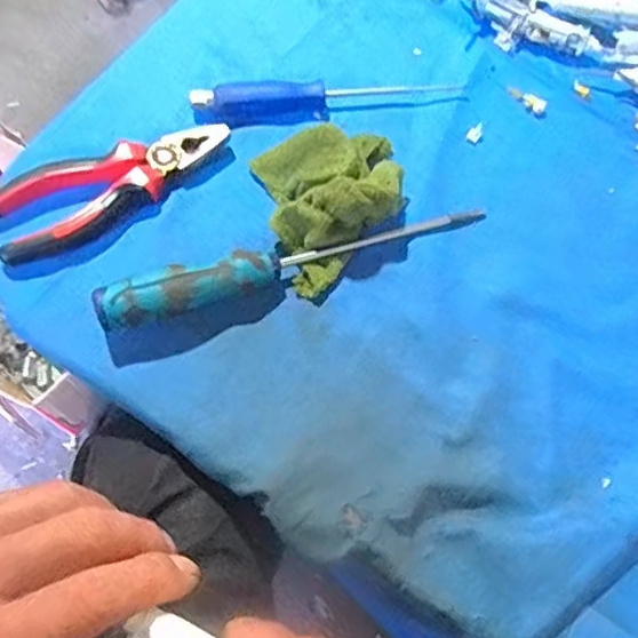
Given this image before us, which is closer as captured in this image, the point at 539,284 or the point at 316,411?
the point at 316,411

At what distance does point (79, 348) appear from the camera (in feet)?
1.261

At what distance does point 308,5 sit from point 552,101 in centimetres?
19.6

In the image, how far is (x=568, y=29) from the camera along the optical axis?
0.487 m

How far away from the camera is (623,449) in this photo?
385 millimetres

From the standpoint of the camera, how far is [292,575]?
3.023 feet

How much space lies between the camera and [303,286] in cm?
40.9

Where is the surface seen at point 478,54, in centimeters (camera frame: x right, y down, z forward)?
(11.9, -19.8, 49.4)

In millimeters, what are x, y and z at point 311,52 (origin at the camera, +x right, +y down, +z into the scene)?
(-5, -196, 485)

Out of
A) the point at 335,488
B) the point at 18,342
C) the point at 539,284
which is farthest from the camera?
the point at 18,342

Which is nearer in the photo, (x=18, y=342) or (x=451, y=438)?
(x=451, y=438)

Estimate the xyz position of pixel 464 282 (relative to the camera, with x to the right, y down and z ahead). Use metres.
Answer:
(0.093, -0.023, 0.421)

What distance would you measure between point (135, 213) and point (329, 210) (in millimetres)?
125

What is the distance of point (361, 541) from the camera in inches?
13.77

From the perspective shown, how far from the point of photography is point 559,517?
1.192 ft

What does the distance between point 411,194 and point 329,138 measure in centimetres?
6.7

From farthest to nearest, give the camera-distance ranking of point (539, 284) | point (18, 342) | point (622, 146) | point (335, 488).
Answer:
point (18, 342)
point (622, 146)
point (539, 284)
point (335, 488)

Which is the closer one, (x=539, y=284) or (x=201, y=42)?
(x=539, y=284)

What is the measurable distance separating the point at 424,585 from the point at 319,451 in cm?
9.0

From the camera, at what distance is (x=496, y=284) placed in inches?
16.58

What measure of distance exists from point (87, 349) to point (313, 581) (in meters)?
0.656

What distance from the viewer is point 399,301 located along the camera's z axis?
0.413 m

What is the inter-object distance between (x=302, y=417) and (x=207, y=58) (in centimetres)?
27.0
